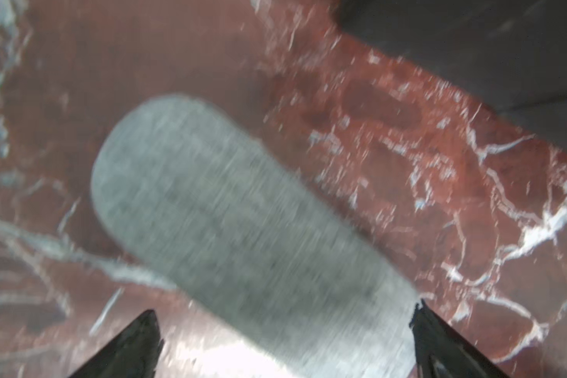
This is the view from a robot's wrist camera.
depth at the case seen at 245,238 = 13.0 cm
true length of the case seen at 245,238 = 20.4 cm
